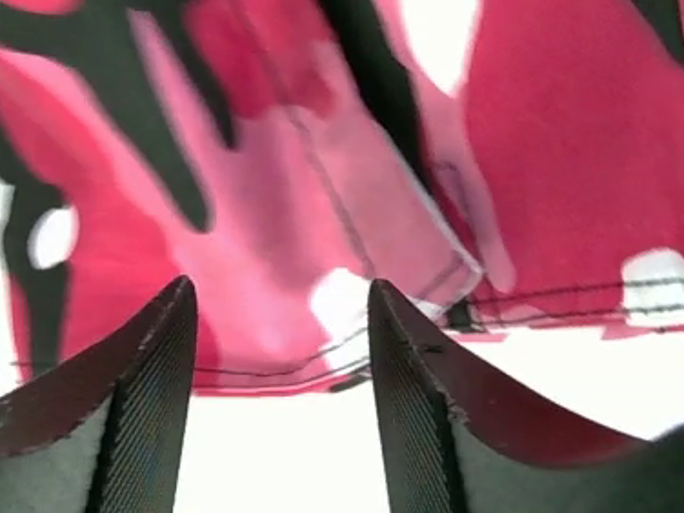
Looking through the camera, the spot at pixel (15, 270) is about 29.8 centimetres away.
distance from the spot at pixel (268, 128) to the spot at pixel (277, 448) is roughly 13.7 centimetres
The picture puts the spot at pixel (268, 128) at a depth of 20.1 centimetres.
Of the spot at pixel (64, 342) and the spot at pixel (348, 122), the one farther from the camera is the spot at pixel (64, 342).
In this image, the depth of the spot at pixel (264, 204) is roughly 20.2 centimetres.
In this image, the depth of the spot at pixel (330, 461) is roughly 26.8 centimetres.
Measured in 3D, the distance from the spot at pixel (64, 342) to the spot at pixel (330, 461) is 11.4 centimetres.
